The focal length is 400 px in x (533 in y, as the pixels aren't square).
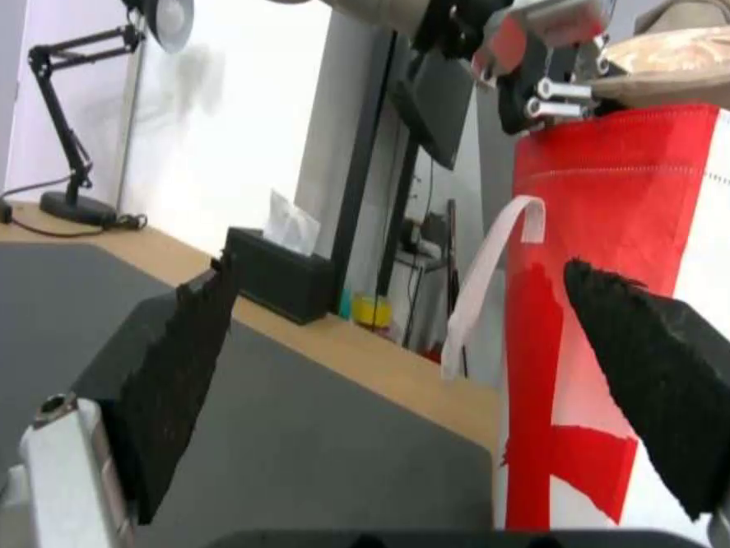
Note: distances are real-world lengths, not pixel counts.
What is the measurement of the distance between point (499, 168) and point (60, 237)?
63.70 inches

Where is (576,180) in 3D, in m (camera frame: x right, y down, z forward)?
(0.128, -0.042, 0.240)

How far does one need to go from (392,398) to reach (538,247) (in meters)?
0.410

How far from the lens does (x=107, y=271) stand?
709 mm

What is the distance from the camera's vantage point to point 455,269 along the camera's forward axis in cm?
278.9

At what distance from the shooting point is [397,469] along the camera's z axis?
1.534 ft

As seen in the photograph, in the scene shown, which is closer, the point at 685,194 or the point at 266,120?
the point at 685,194

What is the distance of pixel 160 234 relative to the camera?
1.056 m

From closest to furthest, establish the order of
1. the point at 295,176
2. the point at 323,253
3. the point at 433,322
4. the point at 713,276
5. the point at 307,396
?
the point at 713,276
the point at 307,396
the point at 295,176
the point at 323,253
the point at 433,322

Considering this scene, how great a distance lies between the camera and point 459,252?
2.925 metres

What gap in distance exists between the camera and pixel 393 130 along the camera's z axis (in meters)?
1.341

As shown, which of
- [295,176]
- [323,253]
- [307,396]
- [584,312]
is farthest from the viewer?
[323,253]

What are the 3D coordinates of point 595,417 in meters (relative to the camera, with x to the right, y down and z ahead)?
(0.126, 0.059, 0.217)

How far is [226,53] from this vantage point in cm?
102.0

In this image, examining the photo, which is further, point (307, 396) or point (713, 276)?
point (307, 396)

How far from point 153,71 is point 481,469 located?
43.57 inches

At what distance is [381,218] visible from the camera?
143.8 cm

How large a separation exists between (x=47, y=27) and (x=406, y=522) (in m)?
1.433

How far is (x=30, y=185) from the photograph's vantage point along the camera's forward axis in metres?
1.199

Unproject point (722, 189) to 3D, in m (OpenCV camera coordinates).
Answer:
(0.173, -0.031, 0.190)

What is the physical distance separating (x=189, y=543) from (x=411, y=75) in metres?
0.829

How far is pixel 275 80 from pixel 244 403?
68.0cm
